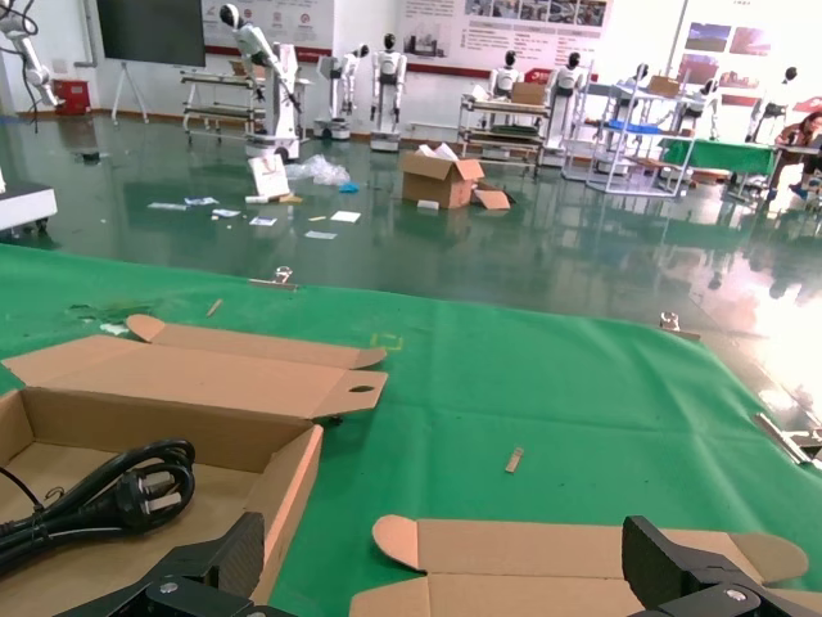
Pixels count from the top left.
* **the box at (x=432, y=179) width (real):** 0.3 m
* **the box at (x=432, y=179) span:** 0.6 m
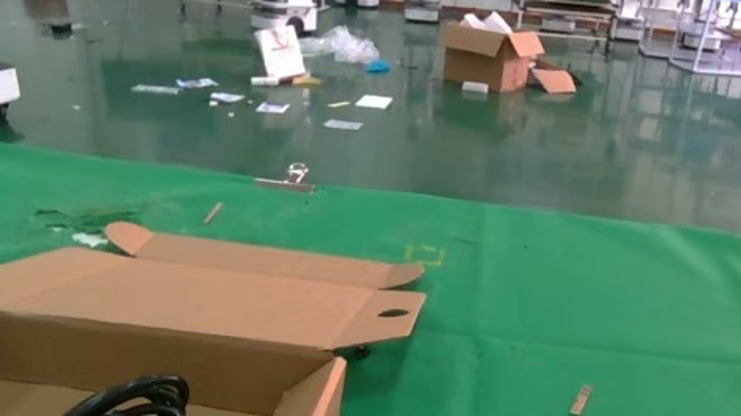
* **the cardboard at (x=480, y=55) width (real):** 0.4 m
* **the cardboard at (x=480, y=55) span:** 0.6 m
